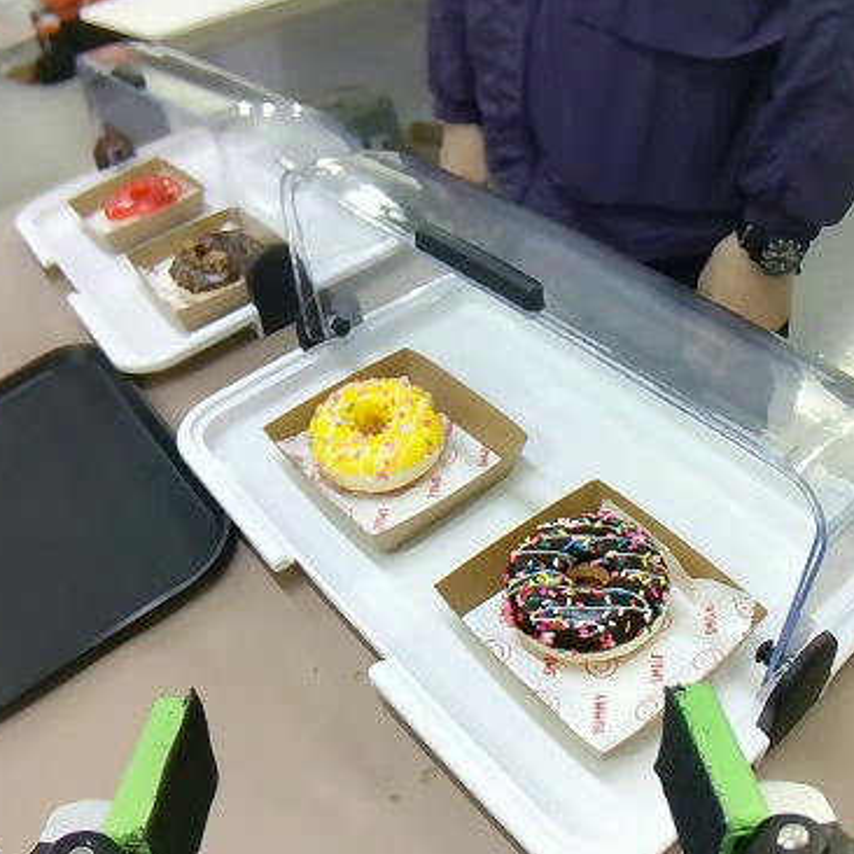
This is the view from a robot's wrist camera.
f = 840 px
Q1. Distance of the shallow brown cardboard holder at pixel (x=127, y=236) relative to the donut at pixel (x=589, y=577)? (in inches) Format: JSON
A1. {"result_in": 25.6}

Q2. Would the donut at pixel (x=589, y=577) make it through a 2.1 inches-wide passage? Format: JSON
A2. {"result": false}

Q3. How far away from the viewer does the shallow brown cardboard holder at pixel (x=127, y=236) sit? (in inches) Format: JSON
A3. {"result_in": 32.7}

